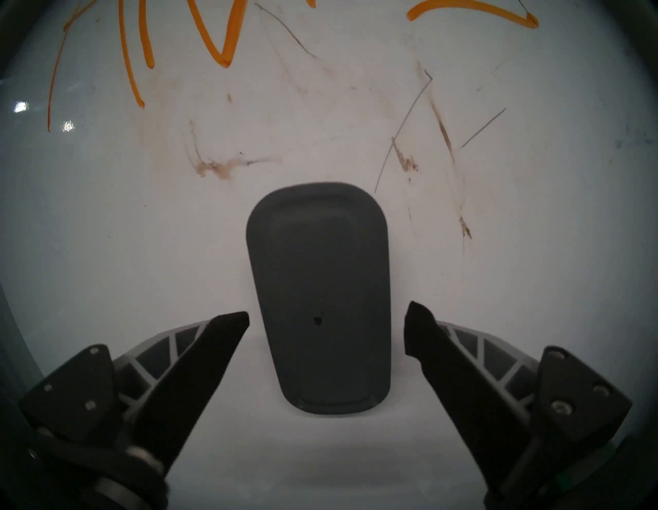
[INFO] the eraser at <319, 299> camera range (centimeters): 10.8
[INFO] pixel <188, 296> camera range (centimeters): 13.8
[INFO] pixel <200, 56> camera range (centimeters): 9.8
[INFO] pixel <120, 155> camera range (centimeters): 11.3
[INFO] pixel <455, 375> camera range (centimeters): 7.4
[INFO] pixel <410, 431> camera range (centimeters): 16.9
